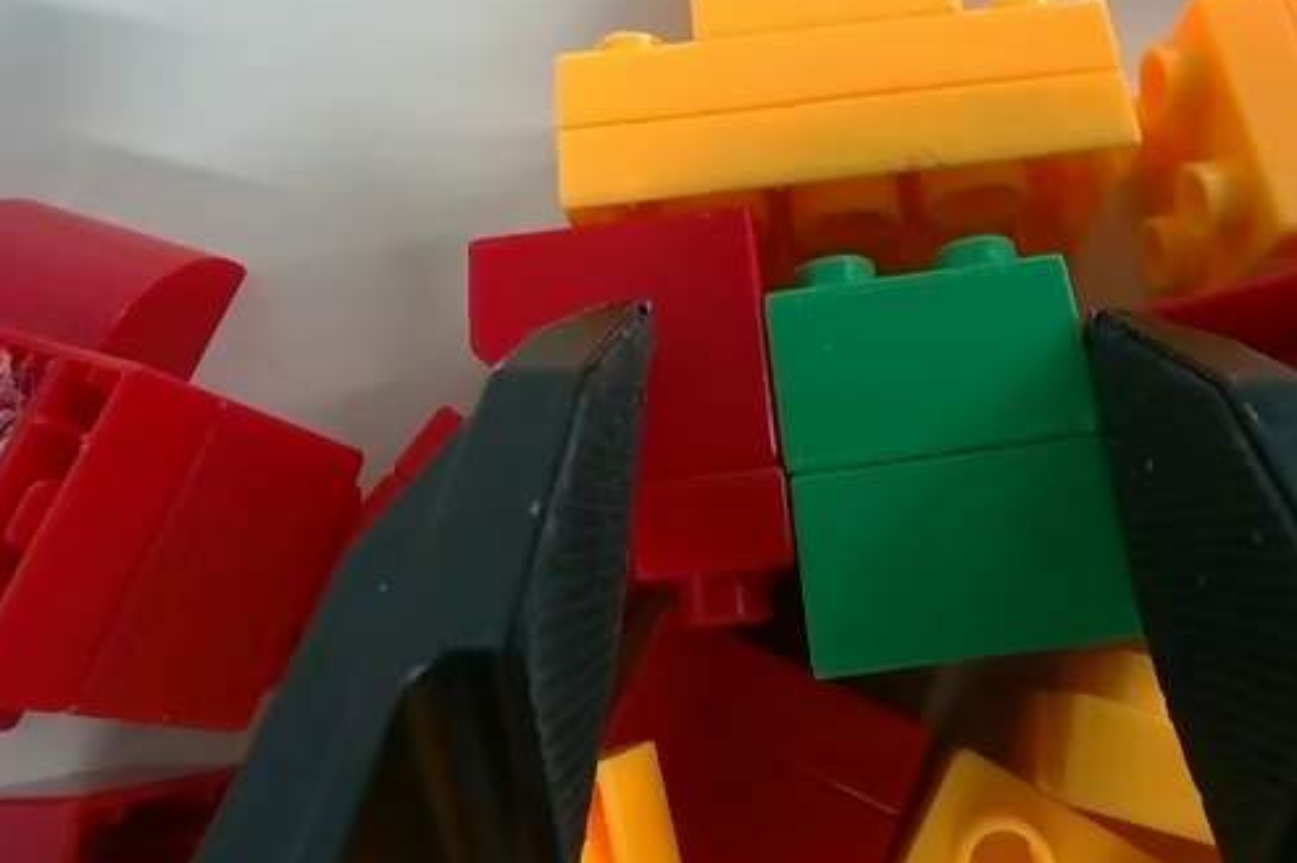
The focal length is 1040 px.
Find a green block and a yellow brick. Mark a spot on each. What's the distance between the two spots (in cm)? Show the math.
Green block: at (979, 553), depth ≈ 9.4 cm
Yellow brick: at (1106, 756), depth ≈ 9.4 cm
Difference across the image ≈ 2.2 cm
Depth difference = 9.4 - 9.4 = 0.0 cm
Distance = √(difference across the image² + depth difference²) = √(2.2² + 0.0²) = 2.2 cm
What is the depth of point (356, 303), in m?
0.136
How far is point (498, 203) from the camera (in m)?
0.141
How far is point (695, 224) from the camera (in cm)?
10.9
